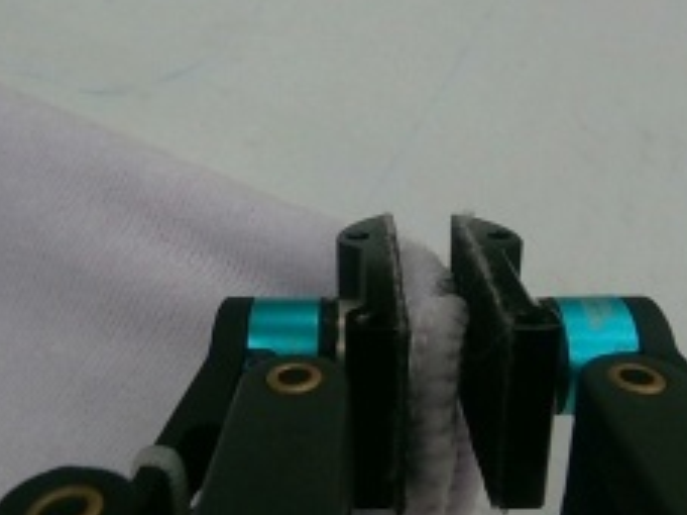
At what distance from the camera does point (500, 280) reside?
0.084 meters

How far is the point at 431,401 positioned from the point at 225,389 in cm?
2.8

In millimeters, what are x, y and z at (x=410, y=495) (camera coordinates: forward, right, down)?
(88, 9, 32)

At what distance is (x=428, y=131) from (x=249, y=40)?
69 millimetres

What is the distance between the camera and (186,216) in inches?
6.02

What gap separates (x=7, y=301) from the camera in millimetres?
149

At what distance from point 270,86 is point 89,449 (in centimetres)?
12.0

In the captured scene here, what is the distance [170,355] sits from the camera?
5.52 inches

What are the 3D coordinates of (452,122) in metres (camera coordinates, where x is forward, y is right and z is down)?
(0.191, 0.032, -0.039)

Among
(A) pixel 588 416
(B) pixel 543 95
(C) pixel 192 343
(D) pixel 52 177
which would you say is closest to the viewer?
(A) pixel 588 416

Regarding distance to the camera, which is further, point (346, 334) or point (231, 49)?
point (231, 49)

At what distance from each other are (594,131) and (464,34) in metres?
0.056

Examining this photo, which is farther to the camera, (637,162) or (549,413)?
(637,162)

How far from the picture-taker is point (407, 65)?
0.678 feet

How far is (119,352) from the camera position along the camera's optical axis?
0.458 feet

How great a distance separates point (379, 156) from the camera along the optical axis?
0.183 metres

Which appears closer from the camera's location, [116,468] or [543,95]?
[116,468]

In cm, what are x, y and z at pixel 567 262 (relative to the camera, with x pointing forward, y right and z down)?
(16.3, 5.6, 0.1)

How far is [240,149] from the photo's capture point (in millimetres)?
184

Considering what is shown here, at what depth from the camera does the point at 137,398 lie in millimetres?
132

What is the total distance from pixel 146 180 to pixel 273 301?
0.088 metres

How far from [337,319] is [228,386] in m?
0.016

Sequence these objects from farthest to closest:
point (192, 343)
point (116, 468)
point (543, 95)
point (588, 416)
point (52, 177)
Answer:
point (543, 95)
point (52, 177)
point (192, 343)
point (116, 468)
point (588, 416)
